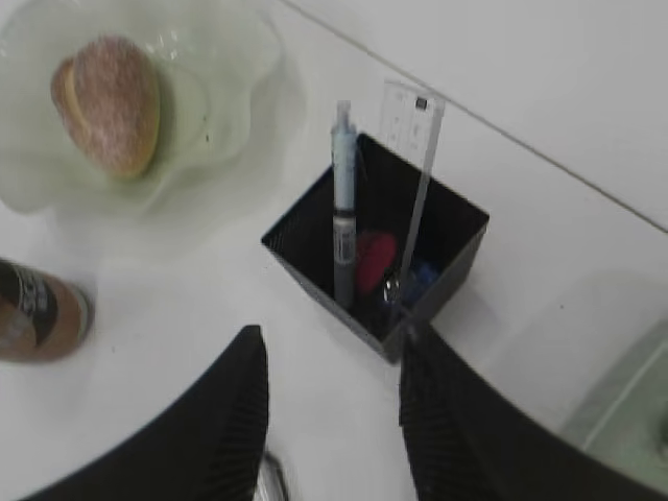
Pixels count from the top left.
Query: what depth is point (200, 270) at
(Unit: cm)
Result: It's 34.2 centimetres away.
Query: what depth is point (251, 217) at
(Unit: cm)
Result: It's 35.1 centimetres away.
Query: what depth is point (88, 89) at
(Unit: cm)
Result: It's 33.0 centimetres away.
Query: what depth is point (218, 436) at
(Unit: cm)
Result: It's 7.6 centimetres away.
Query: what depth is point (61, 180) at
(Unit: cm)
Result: It's 36.0 centimetres away.
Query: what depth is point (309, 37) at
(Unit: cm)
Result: It's 40.1 centimetres away.
